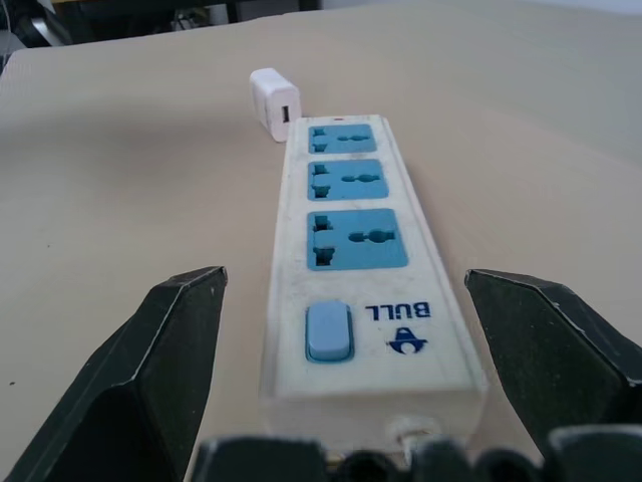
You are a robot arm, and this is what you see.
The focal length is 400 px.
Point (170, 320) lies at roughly 0.068 m from the camera.
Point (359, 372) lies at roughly 0.093 m from the camera.
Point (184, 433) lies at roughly 0.070 m from the camera.
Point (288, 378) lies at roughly 0.092 m from the camera.
